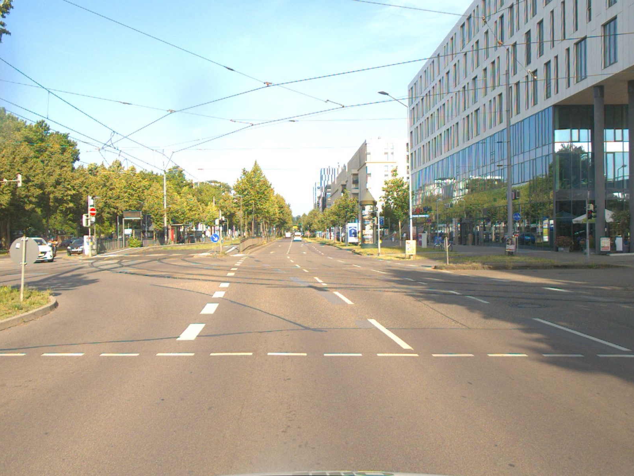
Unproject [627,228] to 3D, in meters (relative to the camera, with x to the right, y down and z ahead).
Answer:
(20.09, -0.60, 41.72)

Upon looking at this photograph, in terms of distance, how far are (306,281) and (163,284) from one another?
4.29 m

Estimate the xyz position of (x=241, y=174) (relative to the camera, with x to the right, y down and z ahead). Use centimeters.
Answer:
(-779, -624, 6576)

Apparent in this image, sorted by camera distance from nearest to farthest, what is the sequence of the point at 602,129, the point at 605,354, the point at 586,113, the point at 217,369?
the point at 217,369 < the point at 605,354 < the point at 602,129 < the point at 586,113

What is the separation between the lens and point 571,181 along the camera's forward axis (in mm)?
49463

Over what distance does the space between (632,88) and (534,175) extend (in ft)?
41.5

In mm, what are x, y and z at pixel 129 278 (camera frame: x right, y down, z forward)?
(-6524, 1327, 22168)

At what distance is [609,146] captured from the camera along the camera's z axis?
49.4 m

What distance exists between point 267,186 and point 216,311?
64.0 meters

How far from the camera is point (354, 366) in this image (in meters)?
7.26

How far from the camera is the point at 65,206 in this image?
74.6 metres

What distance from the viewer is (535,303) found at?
45.2 feet

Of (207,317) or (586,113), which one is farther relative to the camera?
(586,113)

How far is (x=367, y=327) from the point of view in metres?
10.3

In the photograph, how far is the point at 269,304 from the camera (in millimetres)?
13427

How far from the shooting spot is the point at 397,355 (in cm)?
796

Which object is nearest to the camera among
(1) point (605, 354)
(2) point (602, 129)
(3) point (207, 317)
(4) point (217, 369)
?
(4) point (217, 369)

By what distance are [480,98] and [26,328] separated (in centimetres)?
6396

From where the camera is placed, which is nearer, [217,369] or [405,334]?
[217,369]

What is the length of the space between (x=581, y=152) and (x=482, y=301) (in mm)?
39959

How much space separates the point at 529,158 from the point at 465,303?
1727 inches

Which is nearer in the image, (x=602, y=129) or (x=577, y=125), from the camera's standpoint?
(x=602, y=129)

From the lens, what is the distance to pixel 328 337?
933cm
